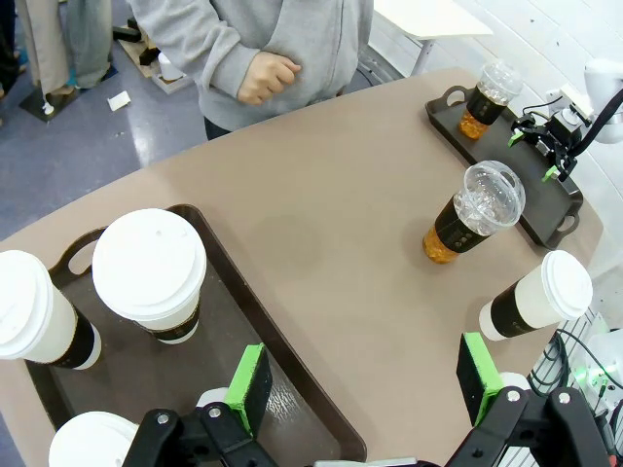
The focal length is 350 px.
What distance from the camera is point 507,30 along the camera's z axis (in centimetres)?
120.0

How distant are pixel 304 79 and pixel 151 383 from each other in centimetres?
52.7

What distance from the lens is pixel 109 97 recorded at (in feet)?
5.18

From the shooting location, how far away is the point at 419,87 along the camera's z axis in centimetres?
72.5

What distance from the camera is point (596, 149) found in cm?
107.6

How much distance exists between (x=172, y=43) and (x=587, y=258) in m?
0.91

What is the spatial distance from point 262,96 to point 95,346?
0.42 meters

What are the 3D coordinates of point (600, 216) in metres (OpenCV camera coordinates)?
(1.249, -0.096, 1.159)

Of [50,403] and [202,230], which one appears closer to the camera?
[50,403]

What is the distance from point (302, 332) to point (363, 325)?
0.08m

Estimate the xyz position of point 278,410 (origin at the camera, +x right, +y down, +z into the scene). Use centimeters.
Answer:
(-3.7, 19.5, 36.8)

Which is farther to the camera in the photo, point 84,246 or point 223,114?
point 223,114

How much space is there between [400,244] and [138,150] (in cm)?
138.9

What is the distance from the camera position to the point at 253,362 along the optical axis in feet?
0.40

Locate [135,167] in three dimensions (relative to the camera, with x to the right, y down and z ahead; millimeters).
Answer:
(-780, -315, 1415)

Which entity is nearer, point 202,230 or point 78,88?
point 202,230

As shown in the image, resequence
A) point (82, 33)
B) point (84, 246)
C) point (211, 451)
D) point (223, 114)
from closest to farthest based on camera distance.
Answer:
point (211, 451) → point (84, 246) → point (223, 114) → point (82, 33)

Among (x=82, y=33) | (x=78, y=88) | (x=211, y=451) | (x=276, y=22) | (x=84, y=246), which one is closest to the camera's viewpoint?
(x=211, y=451)

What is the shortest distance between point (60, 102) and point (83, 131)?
0.33 meters

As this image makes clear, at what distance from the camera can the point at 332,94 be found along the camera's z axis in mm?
682

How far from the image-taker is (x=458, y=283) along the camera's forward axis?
50.3cm

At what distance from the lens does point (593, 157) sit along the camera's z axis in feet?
3.62

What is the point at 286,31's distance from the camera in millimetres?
497
